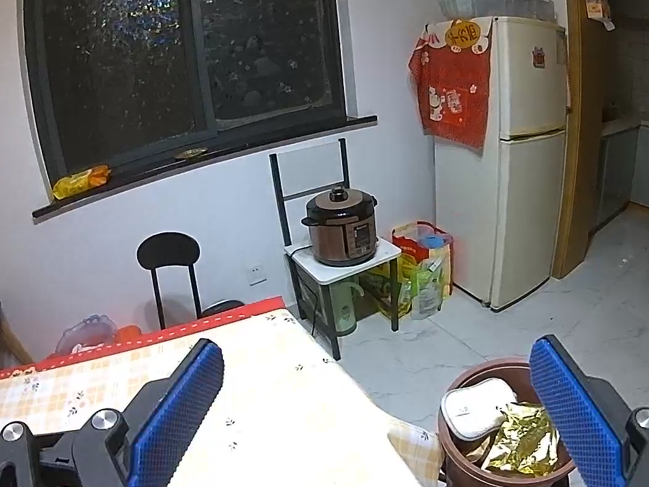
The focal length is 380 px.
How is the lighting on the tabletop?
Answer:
Very bright, partly washed out
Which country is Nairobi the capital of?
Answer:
Kenya
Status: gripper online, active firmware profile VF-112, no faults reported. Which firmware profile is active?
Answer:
The active firmware profile is VF-112.
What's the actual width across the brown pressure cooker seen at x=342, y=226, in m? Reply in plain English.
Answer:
I'd say 0.27 meters.
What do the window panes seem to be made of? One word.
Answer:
Glass
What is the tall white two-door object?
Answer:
A fridge
